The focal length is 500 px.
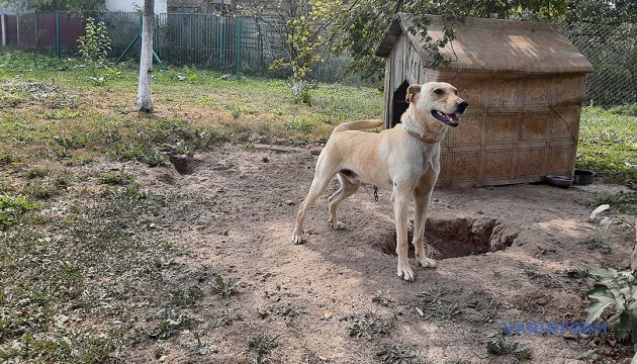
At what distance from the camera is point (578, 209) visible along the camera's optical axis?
624cm

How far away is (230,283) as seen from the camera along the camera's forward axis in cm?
399

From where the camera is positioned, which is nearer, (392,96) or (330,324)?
(330,324)

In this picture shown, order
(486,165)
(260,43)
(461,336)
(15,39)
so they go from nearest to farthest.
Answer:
(461,336) < (486,165) < (260,43) < (15,39)

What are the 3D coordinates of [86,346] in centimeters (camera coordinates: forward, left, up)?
(306, 141, -100)

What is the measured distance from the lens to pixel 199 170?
23.7ft

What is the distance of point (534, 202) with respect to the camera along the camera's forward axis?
6.48 meters

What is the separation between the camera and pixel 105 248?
4523mm

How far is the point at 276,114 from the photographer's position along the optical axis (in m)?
11.4

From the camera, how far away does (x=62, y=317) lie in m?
3.40

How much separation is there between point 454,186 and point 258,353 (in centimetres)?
461

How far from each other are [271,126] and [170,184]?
3696mm

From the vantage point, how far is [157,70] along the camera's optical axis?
1811 cm

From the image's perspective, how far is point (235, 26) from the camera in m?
19.4

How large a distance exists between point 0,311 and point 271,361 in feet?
6.12

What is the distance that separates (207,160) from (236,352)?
191 inches

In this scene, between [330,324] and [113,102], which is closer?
[330,324]

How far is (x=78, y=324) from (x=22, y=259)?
45.2 inches

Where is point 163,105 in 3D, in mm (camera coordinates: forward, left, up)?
(11227, 3464, 1704)

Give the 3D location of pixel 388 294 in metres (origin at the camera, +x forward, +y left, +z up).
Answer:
(3.93, -0.55, -0.88)

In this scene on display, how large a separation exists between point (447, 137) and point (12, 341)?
5465 millimetres

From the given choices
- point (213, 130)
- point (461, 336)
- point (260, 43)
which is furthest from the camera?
point (260, 43)

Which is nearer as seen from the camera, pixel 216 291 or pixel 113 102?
pixel 216 291
